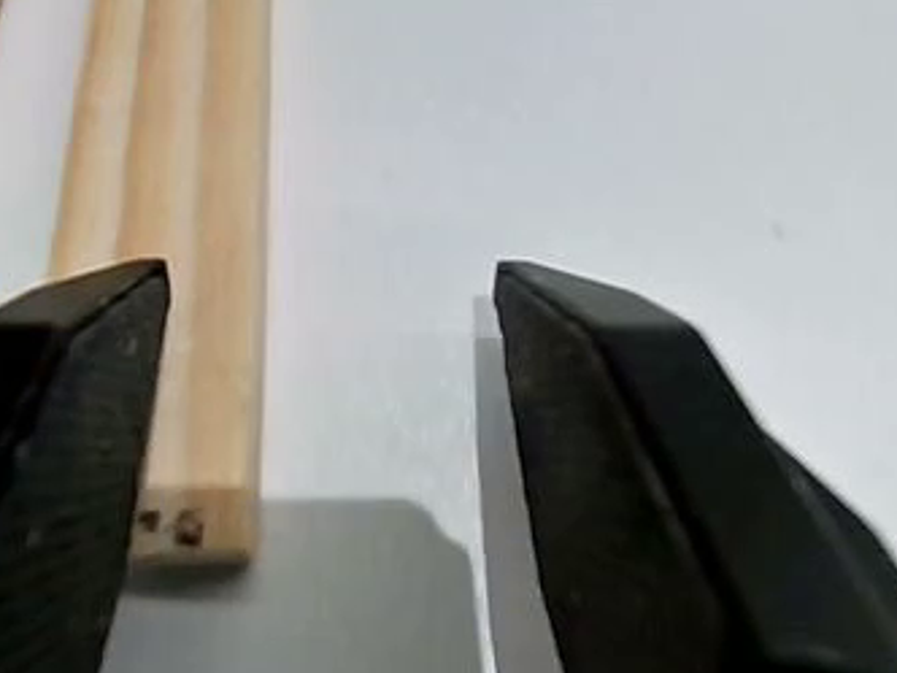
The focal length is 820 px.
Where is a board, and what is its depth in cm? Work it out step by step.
Location: (166, 152)
Endpoints: (71, 143), (265, 147)
Size in the image = sqrt((265 - 71)^2 + (147 - 143)^2) = 194 px
Physical size: about 3.0 cm
Depth = focal length * physical size / size in the image = 820 * 3.0 / 194 = 12.7 cm
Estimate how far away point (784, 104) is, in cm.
12.3
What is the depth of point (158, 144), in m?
0.122
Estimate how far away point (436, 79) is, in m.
0.130
